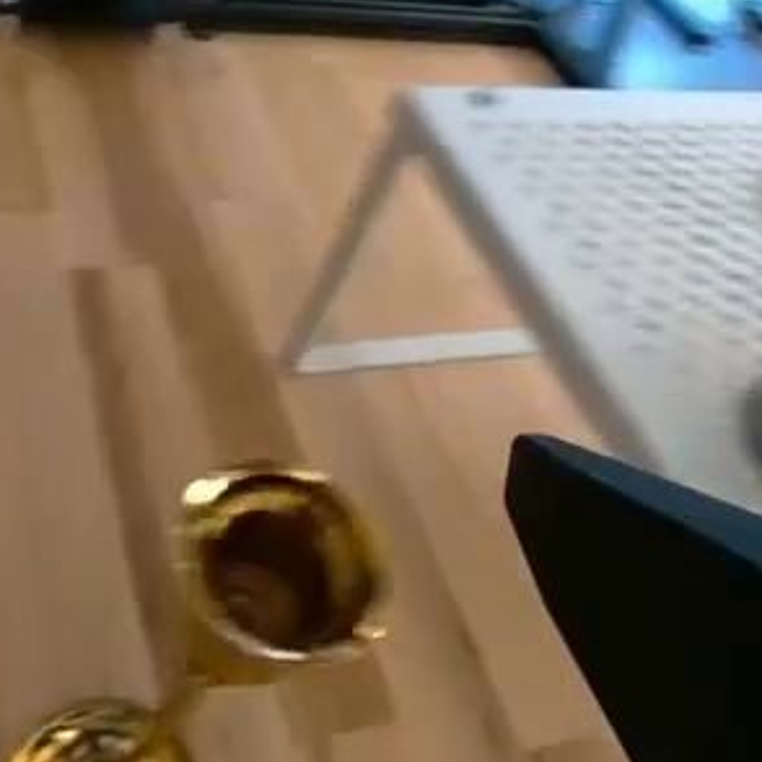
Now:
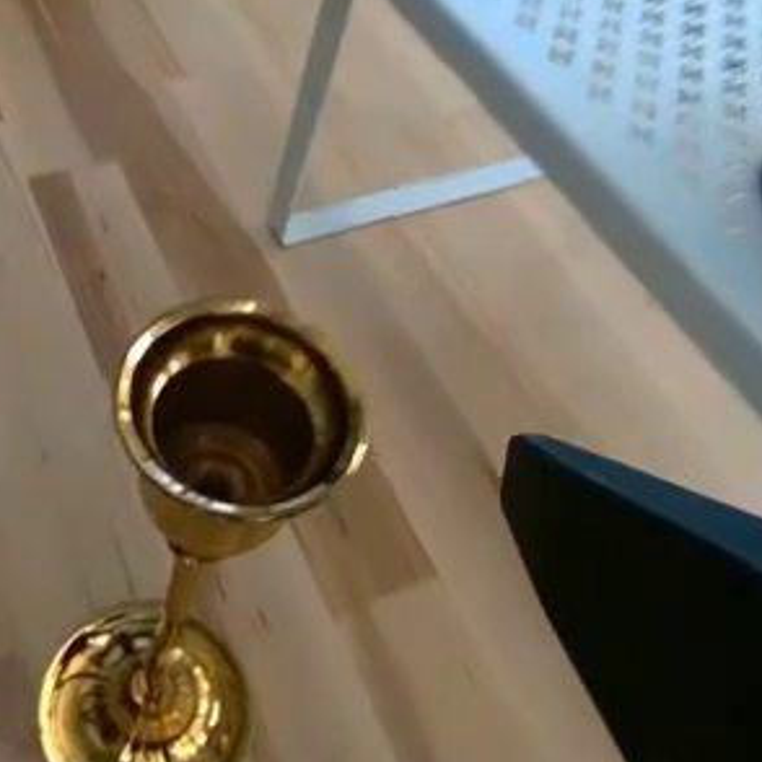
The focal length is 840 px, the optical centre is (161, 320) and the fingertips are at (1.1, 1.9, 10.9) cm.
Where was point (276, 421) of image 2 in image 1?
[304, 574]
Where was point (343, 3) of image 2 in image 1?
[388, 174]
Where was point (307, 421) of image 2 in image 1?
[336, 580]
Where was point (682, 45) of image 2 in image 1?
[688, 271]
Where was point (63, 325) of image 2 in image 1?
[78, 412]
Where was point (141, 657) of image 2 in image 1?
[107, 756]
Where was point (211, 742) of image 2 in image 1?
out of view
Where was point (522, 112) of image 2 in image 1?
[540, 309]
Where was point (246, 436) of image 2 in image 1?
[276, 581]
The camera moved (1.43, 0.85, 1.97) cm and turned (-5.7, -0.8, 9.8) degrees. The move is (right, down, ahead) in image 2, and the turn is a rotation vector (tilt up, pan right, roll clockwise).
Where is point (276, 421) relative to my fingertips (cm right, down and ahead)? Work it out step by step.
Same point in image 1: (304, 574)
Lens distortion: small
Corrected for the turn = (304, 574) rotated by (5.7, 0.8, -9.8) degrees = (346, 458)
Parallax in x = 346 - 276 = 70 px
Pixels from centre = 346 - 161 = 185 px
Depth = (focal length · move right - pixels from centre · move ahead) / parallax = (840 · 1.43 - 185 · 1.97) / 70 = (1201.2 - 364.45) / 70 = 836.75 / 70 = 12.0 cm
Right of the camera = (x - centre x) · depth / focal length = (276 - 161) · 12.0 / 840 = 1.6 cm
Down from the camera = (y - centre y) · depth / focal length = (421 - 320) · 12.0 / 840 = 1.4 cm
From the fingertips = (right, down, depth) - fingertips = (1.6, 1.4, 12.0) - (1.1, 1.9, 10.9) = (0.5, -0.5, 1.1) cm
Between the fingers? maybe
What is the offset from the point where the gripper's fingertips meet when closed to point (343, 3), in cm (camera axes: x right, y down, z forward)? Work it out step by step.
Same point in image 1: (388, 174)
Lens distortion: small
Corrected for the turn = (388, 174) rotated by (5.7, 0.8, -9.8) degrees = (370, 47)
Parallax in y = 47 - 3 = 44 px
Pixels from centre = 47 - 320 = -273 px
Depth = (focal length · move down - pixels from centre · move ahead) / parallax = (840 · 0.85 - (-273) · 1.97) / 44 = (714 - (-537.81)) / 44 = 1251.81 / 44 = 28.5 cm
Right of the camera = (x - centre x) · depth / focal length = (343 - 161) · 28.5 / 840 = 6.2 cm
Down from the camera = (y - centre y) · depth / focal length = (3 - 320) · 28.5 / 840 = -10.8 cm
From the fingertips = (right, down, depth) - fingertips = (6.2, -10.8, 28.5) - (1.1, 1.9, 10.9) = (5.1, -12.7, 17.6) cm
Between the fingers? no
